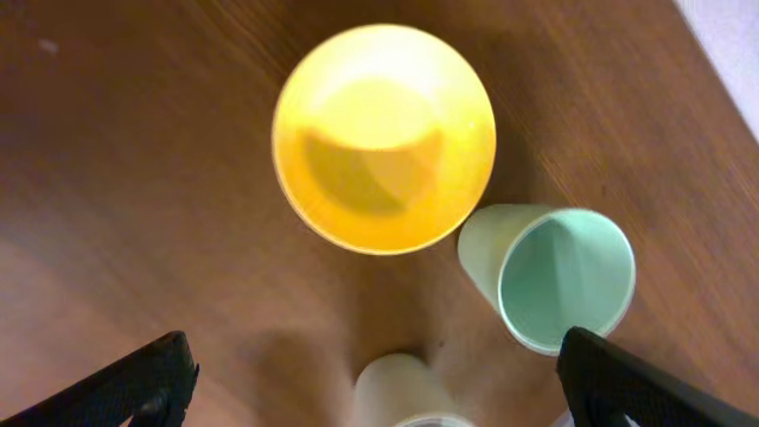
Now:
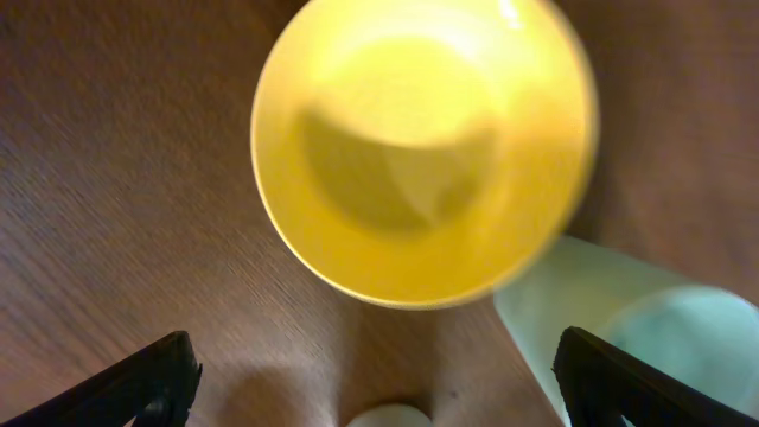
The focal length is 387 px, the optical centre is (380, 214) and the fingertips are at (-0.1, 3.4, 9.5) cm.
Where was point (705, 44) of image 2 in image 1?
[583, 58]
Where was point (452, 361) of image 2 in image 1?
[436, 314]
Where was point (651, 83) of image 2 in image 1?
[550, 88]
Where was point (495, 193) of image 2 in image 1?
[446, 177]
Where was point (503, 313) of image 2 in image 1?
[468, 268]
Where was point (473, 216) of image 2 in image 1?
[432, 194]
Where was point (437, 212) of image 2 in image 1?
[404, 194]
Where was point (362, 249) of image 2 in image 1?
[354, 226]
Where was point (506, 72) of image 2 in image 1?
[444, 93]
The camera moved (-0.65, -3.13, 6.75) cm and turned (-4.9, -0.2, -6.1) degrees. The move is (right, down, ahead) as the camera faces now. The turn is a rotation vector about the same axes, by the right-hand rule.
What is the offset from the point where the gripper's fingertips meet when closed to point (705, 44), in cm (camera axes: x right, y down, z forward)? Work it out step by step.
Same point in image 1: (583, 58)
Lens distortion: small
With the camera's turn undone = (583, 58) rotated by (4.9, 0.2, 6.1) degrees = (610, 42)
Shift in x = 610 − 705 = -95 px
Pixels from centre = 610 − 380 = 230 px
Depth = (focal length × move right − pixels from centre × move ahead) / shift = (387 × (-0.65) − 230 × 6.75) / (-95) = (-251.55 − 1552.5) / (-95) = -1804.05 / (-95) = 19.0 cm
Right of the camera ≈ 16.2 cm
Down from the camera ≈ -8.4 cm
From the fingertips = (right, down, depth) − fingertips = (16.2, -8.4, 19.0) − (-0.1, 3.4, 9.5) = (16.3, -11.8, 9.5) cm
Is that point where the fingertips would close? no
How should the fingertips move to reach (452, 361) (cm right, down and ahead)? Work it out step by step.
Same point in image 1: (436, 314)
Lens distortion: small
With the camera's turn undone = (436, 314) rotated by (4.9, 0.2, 6.1) degrees = (427, 285)
Shift in y = 285 − 361 = -76 px
Pixels from centre = 285 − 214 = 71 px
Depth = (focal length × move down − pixels from centre × move ahead) / shift = (387 × (-3.13) − 71 × 6.75) / (-76) = (-1211.31 − 479.25) / (-76) = -1690.56 / (-76) = 22.2 cm
Right of the camera = (x − centre x) × depth / focal length = (452 − 380) × 22.2 / 387 = 4.1 cm
Down from the camera = (y − centre y) × depth / focal length = (361 − 214) × 22.2 / 387 = 8.4 cm
From the fingertips = (right, down, depth) − fingertips = (4.1, 8.4, 22.2) − (-0.1, 3.4, 9.5) = (4.2, 5.0, 12.7) cm
Is that point where the fingertips would close? no
